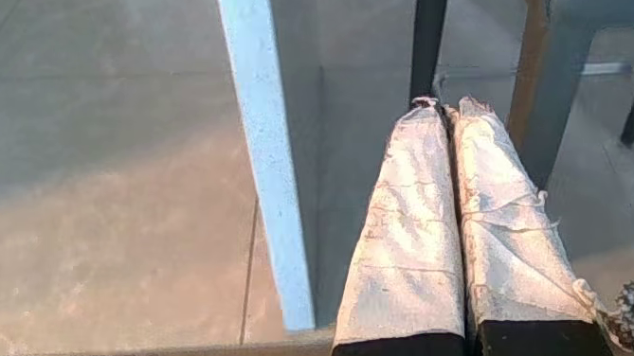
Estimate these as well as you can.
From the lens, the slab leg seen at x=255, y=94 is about 55 cm away.
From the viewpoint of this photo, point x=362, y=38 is 132 cm away.
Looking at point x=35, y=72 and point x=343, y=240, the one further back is point x=35, y=72.
